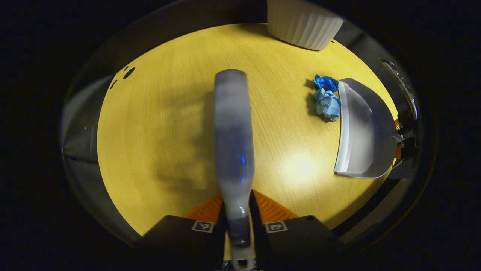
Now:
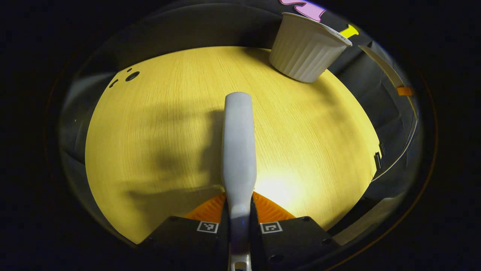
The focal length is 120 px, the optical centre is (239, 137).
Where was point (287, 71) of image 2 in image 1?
[290, 40]
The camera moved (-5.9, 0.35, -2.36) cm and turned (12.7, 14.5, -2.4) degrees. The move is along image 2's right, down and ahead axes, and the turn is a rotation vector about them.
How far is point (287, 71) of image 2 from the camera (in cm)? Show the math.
Match in image 1: (290, 40)
Lens distortion: too large to triangulate
Depth by eye ~ 26.3 cm
